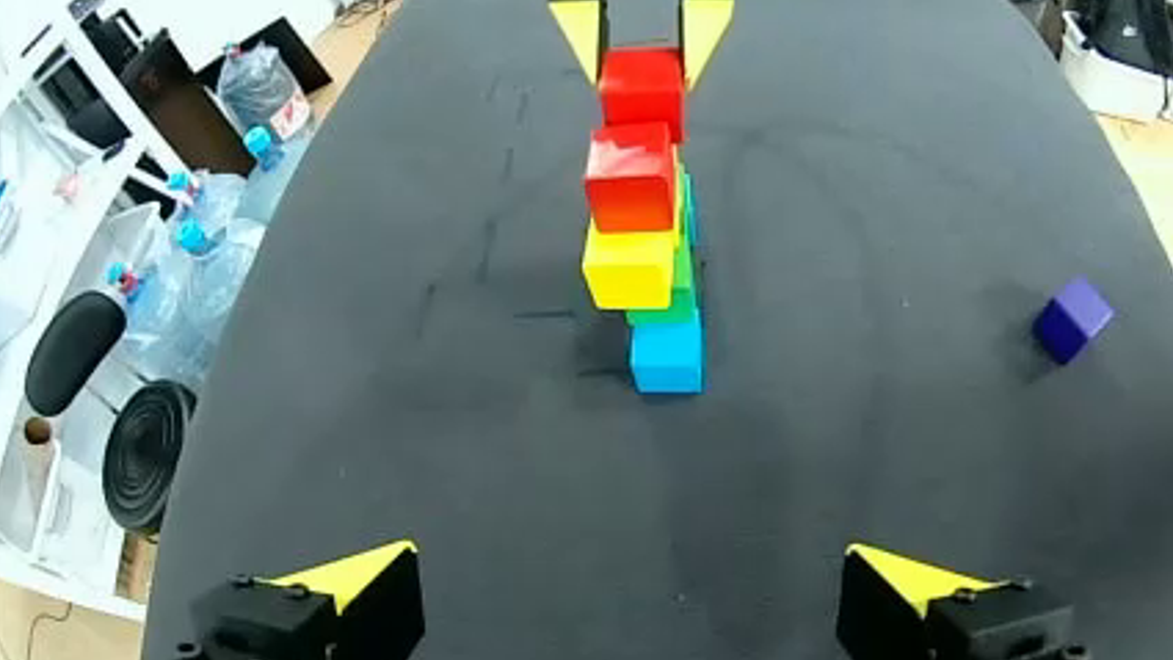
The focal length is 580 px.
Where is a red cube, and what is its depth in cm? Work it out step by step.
Pixel: (630, 178)
Edge pixels: (586, 176), (674, 176)
Span in pixels = 674 - 586 = 88 px
Actual span ~ 3.1 cm
Depth = focal length * actual span / span in pixels = 580 * 3.1 / 88 = 20.4 cm
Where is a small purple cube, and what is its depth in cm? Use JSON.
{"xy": [1077, 313], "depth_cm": 23.2}
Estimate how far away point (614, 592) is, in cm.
24.0
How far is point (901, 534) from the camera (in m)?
0.230
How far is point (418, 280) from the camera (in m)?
0.350
